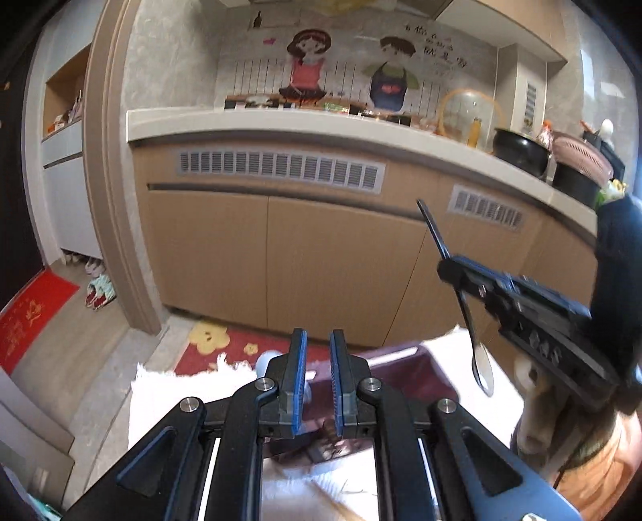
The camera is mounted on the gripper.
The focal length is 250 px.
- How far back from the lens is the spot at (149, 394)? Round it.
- about 24 cm
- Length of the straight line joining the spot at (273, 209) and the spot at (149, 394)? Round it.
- about 54 cm
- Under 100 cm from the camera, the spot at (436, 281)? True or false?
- true
